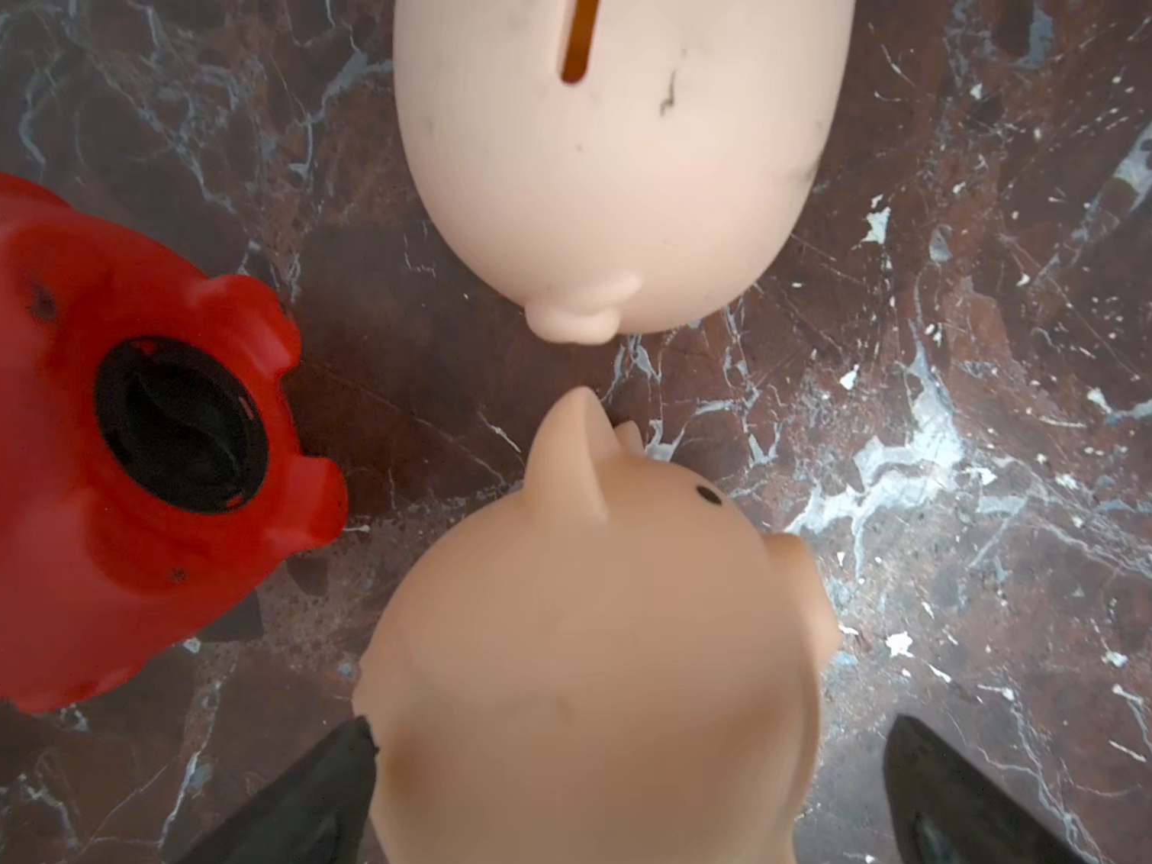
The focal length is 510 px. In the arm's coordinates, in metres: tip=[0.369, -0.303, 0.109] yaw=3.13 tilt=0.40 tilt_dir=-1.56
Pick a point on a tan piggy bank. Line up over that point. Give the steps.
Tan piggy bank: pixel (593, 673)
Going straight down, the gripper lands at: (626, 746)
Gap right in the picture ~ -0.006 m
Gap up in the picture ~ 0.012 m
Picture right, in the arm's axes = (cos(yaw), sin(yaw)) = (cos(3.13), sin(3.13)) = (-1.000, 0.012)
Picture up, in the arm's axes = (-sin(yaw), cos(yaw)) = (-0.012, -1.000)
Move = gap right * picture right + gap up * picture up = -0.006 * (-1.000, 0.012) + 0.012 * (-0.012, -1.000) = (0.006, -0.012) m
Goal = tip + move = (0.369, -0.303) + (0.006, -0.012) = (0.375, -0.315) m
Length of the move = sqrt(0.006**2 + (-0.012)**2) = 0.013 m
Lined up before moving (within 0.02 m)? 0.013 < 0.02, so yes
